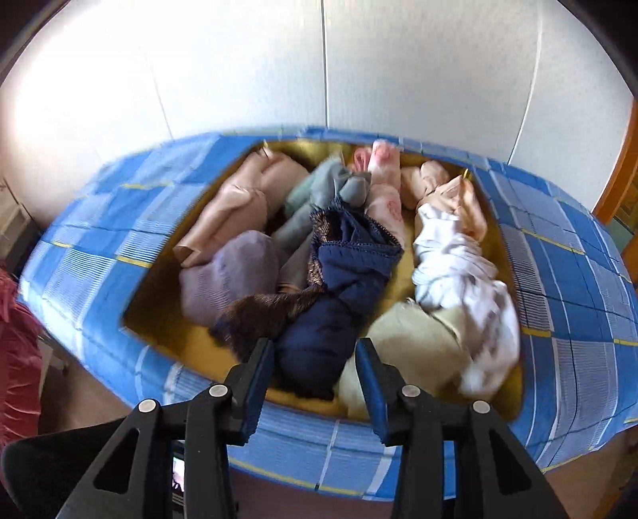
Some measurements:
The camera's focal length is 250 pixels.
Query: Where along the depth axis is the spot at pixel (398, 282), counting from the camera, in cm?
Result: It's roughly 20.5 cm from the lens.
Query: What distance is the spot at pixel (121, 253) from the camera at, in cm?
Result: Roughly 23.4 cm.
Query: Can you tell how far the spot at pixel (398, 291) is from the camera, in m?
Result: It's 0.200 m away.
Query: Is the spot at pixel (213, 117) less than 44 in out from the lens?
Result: yes
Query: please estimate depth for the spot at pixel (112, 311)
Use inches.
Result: The depth is 7.5 in.
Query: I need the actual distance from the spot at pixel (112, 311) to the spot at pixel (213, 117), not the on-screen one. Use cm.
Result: approx 49.4 cm
